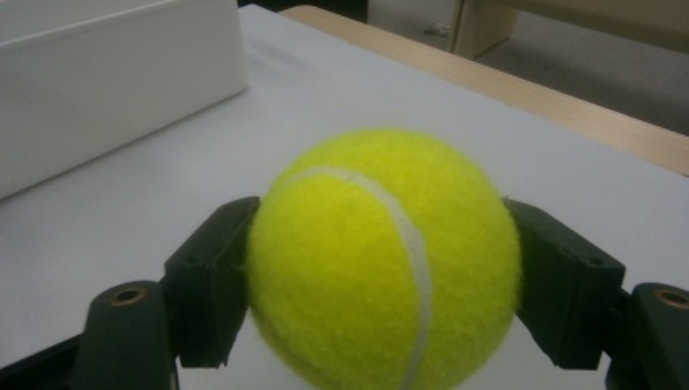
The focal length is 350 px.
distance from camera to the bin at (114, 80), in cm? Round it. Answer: About 25 cm from the camera.
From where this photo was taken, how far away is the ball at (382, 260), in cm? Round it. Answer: I'd say 7 cm.
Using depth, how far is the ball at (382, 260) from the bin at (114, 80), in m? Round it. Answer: It comes to 0.27 m.
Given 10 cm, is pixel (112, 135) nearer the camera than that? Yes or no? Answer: no
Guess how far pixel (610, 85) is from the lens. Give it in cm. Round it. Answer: I'd estimate 164 cm.
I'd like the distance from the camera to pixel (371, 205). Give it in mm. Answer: It's 69 mm away.
